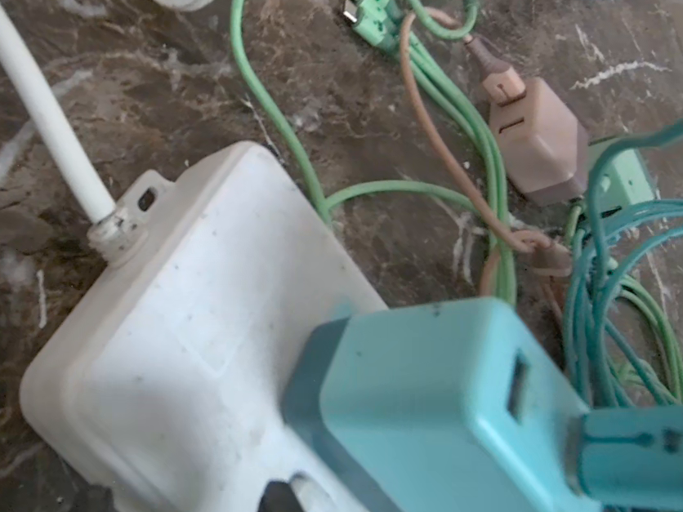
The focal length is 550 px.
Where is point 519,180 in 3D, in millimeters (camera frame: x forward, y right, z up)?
(302, 82, 36)

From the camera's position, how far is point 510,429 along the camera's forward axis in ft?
0.353

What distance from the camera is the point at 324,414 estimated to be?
12.0cm

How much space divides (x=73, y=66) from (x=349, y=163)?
0.111 meters

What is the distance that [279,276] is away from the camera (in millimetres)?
132

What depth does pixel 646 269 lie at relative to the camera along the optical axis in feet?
1.417

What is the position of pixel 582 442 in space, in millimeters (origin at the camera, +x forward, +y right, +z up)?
(118, 40, -30)

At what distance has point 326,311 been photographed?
141mm

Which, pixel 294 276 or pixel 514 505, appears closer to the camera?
pixel 514 505

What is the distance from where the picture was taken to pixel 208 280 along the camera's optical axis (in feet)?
0.380

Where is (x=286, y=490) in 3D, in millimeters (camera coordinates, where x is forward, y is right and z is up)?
(93, -10, -35)

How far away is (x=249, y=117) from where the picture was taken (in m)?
0.177

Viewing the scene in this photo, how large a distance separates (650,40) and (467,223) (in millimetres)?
429

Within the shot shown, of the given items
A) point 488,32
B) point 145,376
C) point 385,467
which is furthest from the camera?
point 488,32

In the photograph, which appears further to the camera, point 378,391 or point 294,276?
point 294,276

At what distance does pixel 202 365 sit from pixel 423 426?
0.138 ft

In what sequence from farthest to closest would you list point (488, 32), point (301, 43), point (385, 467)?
point (488, 32) > point (301, 43) > point (385, 467)

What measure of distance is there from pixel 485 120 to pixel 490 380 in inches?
8.60

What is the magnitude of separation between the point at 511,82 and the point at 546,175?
0.147ft

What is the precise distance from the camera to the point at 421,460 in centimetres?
11.5

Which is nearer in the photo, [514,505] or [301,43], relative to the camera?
[514,505]

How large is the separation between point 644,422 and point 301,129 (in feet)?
0.401

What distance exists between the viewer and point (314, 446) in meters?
0.127
